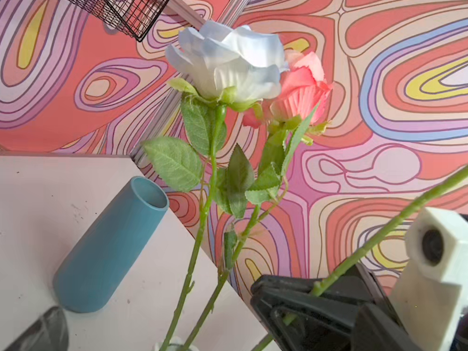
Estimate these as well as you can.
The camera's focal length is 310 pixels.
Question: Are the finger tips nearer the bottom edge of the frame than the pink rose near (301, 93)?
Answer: Yes.

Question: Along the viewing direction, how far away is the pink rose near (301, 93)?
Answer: 253 mm.

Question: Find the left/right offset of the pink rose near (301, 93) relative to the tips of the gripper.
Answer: Right by 74 mm.

